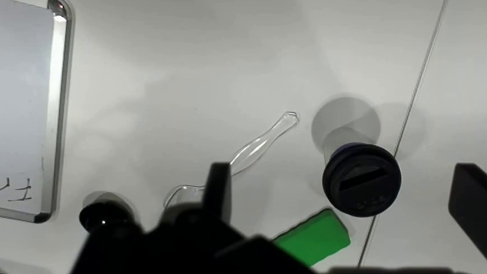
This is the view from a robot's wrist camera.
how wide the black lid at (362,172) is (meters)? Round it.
0.08 m
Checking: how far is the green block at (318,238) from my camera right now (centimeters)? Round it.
53 cm
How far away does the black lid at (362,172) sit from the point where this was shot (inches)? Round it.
16 in
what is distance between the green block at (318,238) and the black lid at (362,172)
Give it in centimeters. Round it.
17 cm
